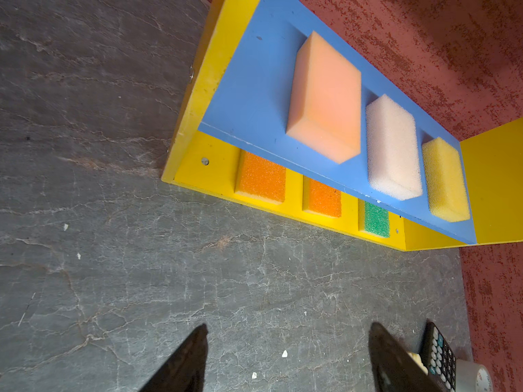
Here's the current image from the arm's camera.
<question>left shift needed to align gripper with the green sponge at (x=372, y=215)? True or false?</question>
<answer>False</answer>
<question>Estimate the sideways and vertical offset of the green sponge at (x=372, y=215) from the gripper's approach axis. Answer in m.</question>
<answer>Right 0.166 metres; down 0.130 metres.</answer>
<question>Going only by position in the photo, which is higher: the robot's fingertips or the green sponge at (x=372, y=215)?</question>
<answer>The green sponge at (x=372, y=215).</answer>
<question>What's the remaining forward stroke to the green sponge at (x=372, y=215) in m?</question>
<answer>Roughly 0.328 metres.</answer>
